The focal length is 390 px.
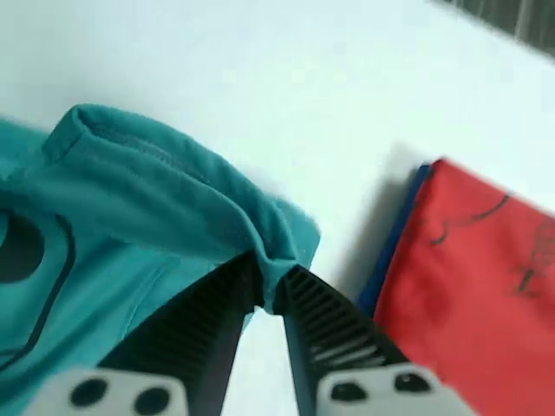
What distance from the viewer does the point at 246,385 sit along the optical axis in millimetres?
222

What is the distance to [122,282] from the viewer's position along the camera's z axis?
0.669ft

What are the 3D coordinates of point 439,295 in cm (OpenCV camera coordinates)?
(9.3, 5.2, 22.1)

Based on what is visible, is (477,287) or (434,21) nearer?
(477,287)

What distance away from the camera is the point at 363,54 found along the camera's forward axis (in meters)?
0.273

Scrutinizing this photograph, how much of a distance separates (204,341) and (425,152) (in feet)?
0.735

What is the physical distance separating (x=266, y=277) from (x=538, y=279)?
19.9 centimetres

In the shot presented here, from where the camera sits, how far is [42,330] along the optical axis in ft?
0.629

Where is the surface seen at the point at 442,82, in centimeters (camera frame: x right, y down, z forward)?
(12.1, -8.5, 28.1)

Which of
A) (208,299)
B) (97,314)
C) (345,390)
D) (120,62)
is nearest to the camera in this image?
(345,390)

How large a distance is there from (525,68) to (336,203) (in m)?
0.188

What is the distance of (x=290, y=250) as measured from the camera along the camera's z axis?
13.6cm

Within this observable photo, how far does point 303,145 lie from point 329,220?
51mm

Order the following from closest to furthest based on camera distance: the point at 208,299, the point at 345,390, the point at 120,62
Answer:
the point at 345,390, the point at 208,299, the point at 120,62

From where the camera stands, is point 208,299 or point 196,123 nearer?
point 208,299

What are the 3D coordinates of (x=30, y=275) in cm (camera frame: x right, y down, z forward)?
(-11.9, 3.6, 19.5)

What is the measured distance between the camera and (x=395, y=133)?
0.267 meters

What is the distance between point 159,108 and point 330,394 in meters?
0.208

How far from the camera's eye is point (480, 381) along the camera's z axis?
217mm

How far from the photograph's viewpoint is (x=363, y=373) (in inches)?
3.03

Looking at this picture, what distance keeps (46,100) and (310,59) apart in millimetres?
165

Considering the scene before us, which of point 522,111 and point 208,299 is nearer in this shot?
point 208,299

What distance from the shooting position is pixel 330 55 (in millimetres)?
268
